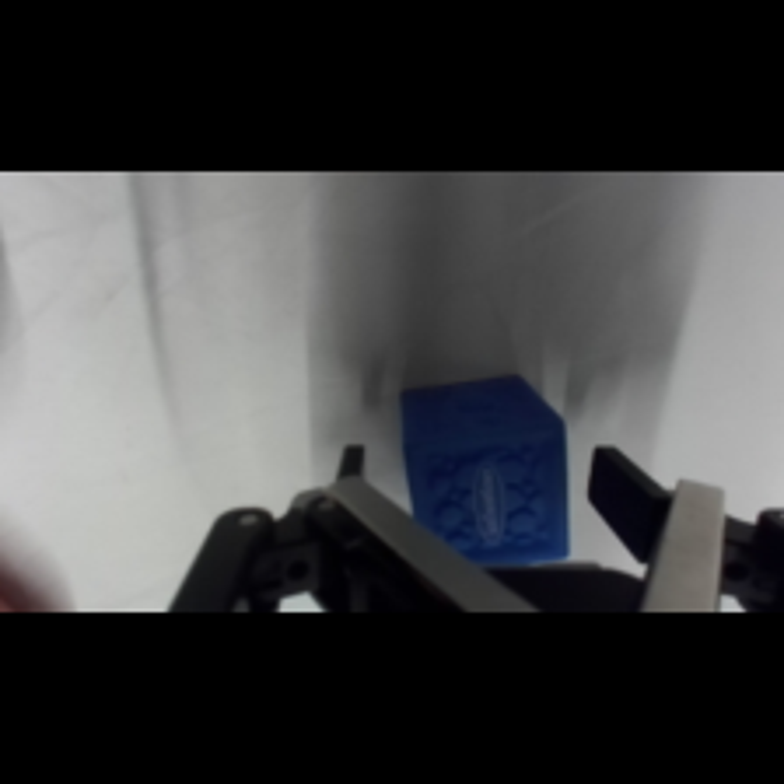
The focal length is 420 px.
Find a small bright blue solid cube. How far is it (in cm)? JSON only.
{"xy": [484, 460], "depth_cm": 13.8}
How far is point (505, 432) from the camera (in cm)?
13.8
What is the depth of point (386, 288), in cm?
17.0
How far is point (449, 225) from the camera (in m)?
0.163
